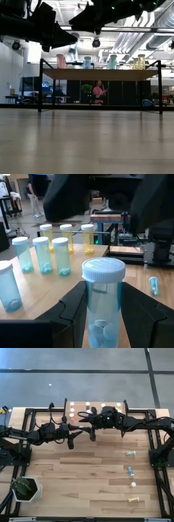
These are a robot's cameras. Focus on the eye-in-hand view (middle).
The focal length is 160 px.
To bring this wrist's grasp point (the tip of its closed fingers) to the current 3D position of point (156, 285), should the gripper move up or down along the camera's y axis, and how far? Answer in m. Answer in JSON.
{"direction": "down", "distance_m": 0.050}

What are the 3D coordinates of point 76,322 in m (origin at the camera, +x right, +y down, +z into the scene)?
(-0.004, 0.024, 0.061)

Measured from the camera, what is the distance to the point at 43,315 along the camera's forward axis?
0.06 meters

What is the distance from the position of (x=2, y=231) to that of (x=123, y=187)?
3.47 m

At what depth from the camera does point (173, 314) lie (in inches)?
2.43

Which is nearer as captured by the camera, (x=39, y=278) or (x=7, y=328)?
(x=7, y=328)

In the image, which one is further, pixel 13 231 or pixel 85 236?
pixel 13 231

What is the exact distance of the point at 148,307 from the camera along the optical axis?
69mm

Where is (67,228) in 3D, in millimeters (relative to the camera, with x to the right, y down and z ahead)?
(-42, -70, 341)

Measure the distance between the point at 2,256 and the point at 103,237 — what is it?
2164mm

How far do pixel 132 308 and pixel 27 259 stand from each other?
0.25 m

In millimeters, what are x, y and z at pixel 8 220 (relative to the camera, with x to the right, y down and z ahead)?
(-2232, -1148, 4505)

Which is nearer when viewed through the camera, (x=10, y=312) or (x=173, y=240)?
(x=10, y=312)

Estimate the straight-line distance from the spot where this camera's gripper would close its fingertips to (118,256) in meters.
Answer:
0.55

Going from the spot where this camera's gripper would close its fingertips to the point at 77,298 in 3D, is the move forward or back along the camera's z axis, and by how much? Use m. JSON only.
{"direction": "back", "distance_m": 0.032}

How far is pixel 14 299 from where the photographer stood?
0.20 m

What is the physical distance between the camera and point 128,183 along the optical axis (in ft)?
0.48

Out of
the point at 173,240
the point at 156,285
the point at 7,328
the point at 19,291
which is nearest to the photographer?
the point at 7,328

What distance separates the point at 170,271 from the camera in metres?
0.53

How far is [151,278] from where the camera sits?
46.0 cm

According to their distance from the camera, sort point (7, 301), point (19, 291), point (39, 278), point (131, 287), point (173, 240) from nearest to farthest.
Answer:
point (131, 287) < point (7, 301) < point (19, 291) < point (39, 278) < point (173, 240)

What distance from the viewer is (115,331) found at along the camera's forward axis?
0.346 feet

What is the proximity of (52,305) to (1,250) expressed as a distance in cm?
337.6

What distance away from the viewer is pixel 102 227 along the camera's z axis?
5.422ft

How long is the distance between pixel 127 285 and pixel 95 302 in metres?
0.02

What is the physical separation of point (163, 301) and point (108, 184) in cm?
35.1

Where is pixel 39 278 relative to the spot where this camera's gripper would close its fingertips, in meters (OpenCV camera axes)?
(-0.092, 0.010, 0.155)
